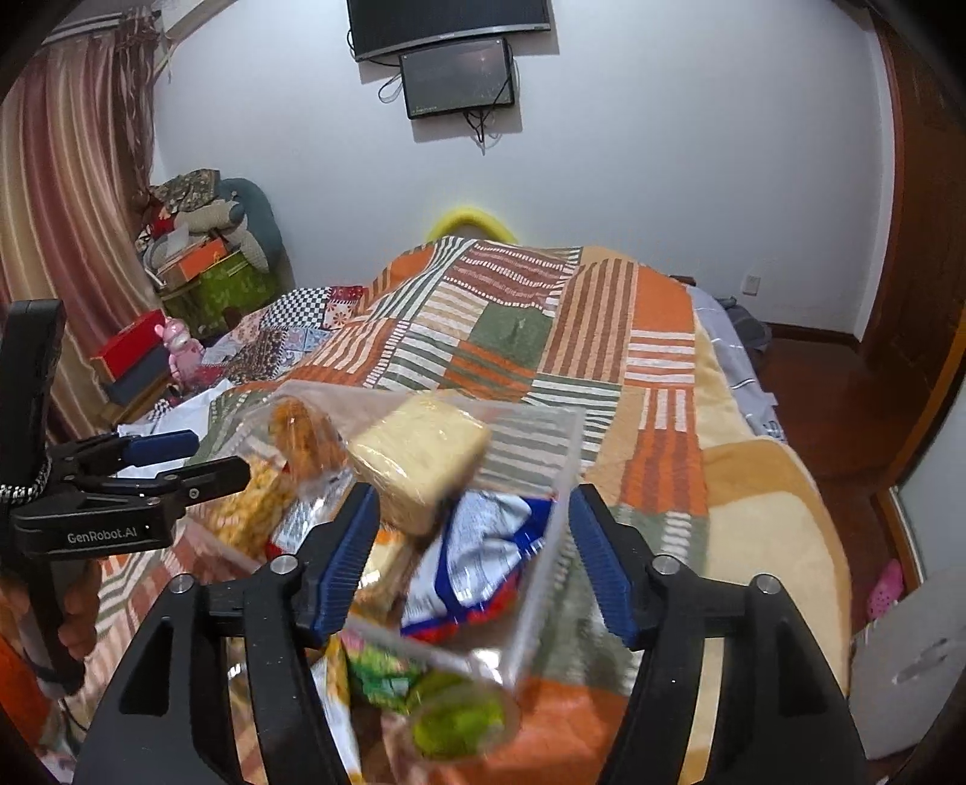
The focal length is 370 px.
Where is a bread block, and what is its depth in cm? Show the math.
Location: (420, 459)
Endpoints: (369, 427), (458, 490)
Size in the image = sqrt((458 - 369)^2 + (490 - 427)^2) = 109 px
Actual size: about 6.2 cm
Depth = focal length * actual size / size in the image = 370 * 6.2 / 109 = 21.0 cm
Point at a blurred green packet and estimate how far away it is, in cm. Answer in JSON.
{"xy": [459, 716], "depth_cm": 12.8}
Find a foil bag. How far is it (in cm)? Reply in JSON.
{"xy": [483, 550], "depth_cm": 17.4}
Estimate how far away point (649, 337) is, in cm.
50.0
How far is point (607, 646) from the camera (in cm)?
16.7
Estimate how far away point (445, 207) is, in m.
1.35
